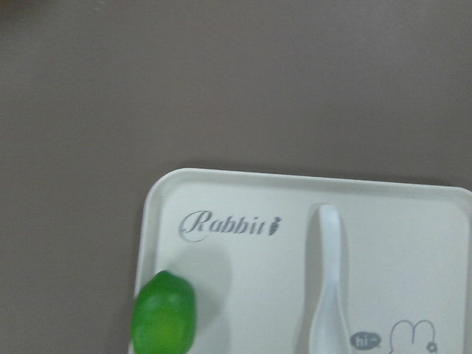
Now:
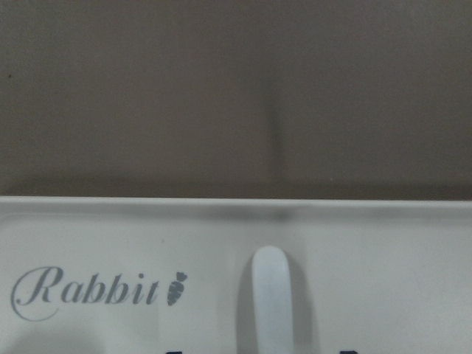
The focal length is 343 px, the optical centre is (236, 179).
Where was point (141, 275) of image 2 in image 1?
[255, 217]
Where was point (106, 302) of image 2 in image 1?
[235, 232]
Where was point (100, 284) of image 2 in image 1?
[232, 222]
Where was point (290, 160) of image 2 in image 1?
[337, 159]
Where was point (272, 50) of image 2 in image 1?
[331, 101]
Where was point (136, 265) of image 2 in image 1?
[253, 211]
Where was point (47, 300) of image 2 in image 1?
[201, 230]
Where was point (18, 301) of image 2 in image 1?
[184, 230]
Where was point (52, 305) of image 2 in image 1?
[204, 233]
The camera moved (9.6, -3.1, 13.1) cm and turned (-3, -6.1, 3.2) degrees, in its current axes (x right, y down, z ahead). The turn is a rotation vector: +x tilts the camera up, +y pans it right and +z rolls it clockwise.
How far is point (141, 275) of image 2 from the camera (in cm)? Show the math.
Match in image 1: (255, 217)
Lens distortion: small
Without the rotation = (255, 217) rotated by (3, 6.1, -3.2) degrees = (293, 197)
Disparity in x = 293 - 141 = 152 px
Pixels from centre = 293 - 236 = 57 px
Depth = (focal length * move right - pixels from centre * move ahead) / disparity = (343 * 9.6 - 57 * 13.1) / 152 = (3292.8 - 746.7) / 152 = 2546.1 / 152 = 16.8 cm
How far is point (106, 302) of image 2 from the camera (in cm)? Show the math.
Match in image 1: (235, 232)
Lens distortion: small
Without the rotation = (235, 232) rotated by (3, 6.1, -3.2) degrees = (274, 213)
Disparity in x = 274 - 106 = 168 px
Pixels from centre = 274 - 236 = 38 px
Depth = (focal length * move right - pixels from centre * move ahead) / disparity = (343 * 9.6 - 38 * 13.1) / 168 = (3292.8 - 497.8) / 168 = 2795 / 168 = 16.6 cm
